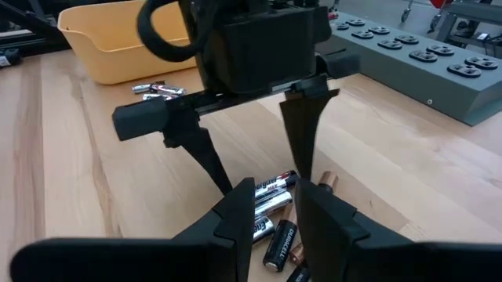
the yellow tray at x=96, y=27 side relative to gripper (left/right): left
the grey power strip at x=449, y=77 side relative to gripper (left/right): right
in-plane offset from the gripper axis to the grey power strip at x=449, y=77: 21.4 cm to the right, then 2.5 cm up
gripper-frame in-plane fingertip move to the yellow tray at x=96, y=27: 25.7 cm to the left, then 8.7 cm up
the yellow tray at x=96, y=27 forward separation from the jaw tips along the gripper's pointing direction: 34.0 cm
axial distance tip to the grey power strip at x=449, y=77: 20.2 cm
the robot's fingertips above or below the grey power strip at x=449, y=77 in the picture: below
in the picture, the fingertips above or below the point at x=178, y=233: above
